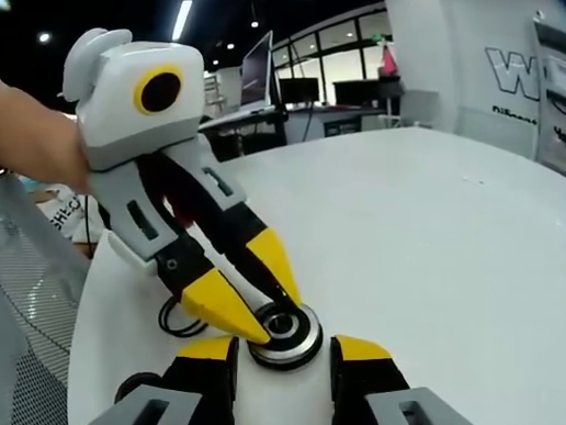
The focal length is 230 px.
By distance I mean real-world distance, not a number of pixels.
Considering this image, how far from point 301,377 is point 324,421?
3.0 cm

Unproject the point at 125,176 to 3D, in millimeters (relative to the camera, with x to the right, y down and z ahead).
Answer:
(-85, -21, 104)

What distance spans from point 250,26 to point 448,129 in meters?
3.52

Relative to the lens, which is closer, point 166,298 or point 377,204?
point 166,298

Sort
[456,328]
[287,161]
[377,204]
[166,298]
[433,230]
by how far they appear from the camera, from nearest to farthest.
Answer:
[456,328]
[166,298]
[433,230]
[377,204]
[287,161]

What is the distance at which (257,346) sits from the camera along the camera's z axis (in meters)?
0.11

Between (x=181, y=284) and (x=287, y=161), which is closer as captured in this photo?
(x=181, y=284)

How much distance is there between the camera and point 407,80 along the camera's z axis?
1.82m

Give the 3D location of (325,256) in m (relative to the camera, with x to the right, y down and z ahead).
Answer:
(0.037, 0.038, 0.196)

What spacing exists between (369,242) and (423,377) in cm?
13.5

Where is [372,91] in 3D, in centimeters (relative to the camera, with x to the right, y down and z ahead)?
(113.3, -155.3, 252.4)

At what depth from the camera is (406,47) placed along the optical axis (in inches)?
65.03

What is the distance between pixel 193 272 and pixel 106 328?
130 mm

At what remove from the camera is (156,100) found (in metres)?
0.09

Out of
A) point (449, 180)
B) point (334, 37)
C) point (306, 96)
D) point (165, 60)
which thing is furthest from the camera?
point (334, 37)

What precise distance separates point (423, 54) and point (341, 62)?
1.84 meters

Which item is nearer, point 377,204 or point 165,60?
point 165,60

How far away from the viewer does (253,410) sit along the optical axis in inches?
3.40

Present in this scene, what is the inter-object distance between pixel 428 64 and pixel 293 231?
7.826ft

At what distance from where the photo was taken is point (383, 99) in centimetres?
206.9

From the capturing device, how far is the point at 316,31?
10.253 feet

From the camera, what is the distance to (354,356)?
0.08m

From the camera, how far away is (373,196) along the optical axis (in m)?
0.29
